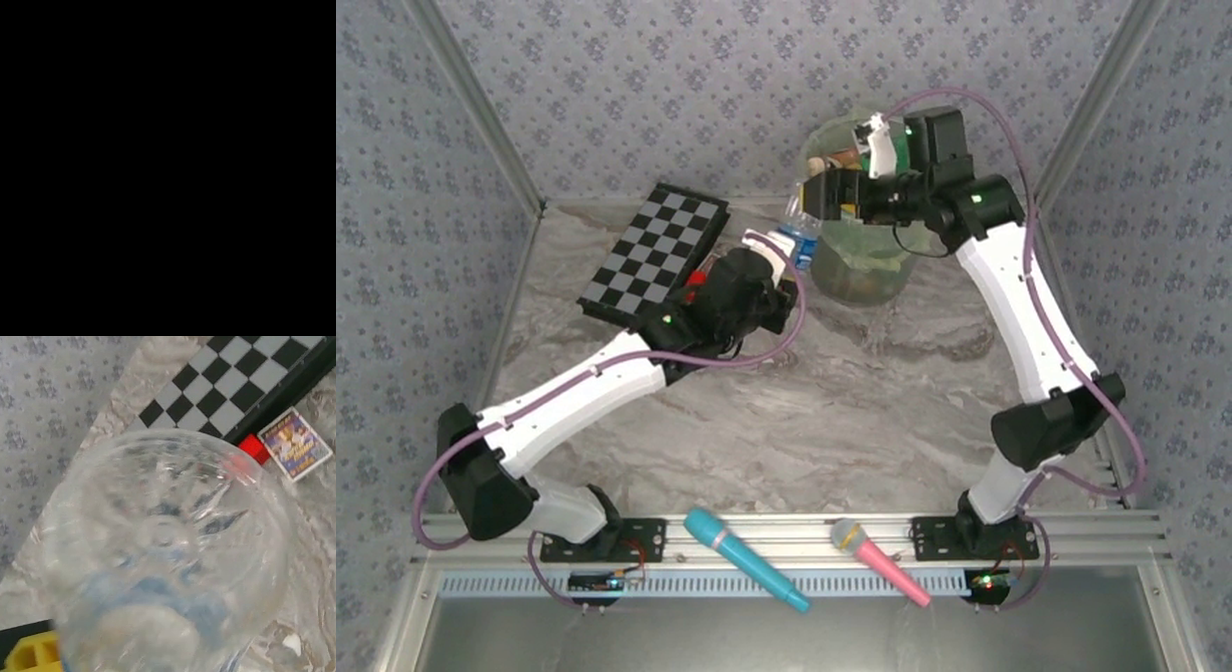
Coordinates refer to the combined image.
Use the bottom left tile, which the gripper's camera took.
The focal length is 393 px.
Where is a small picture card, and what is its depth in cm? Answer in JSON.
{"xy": [295, 443], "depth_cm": 49.0}
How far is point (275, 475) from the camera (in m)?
0.509
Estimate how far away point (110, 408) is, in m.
0.777
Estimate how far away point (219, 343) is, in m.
0.611
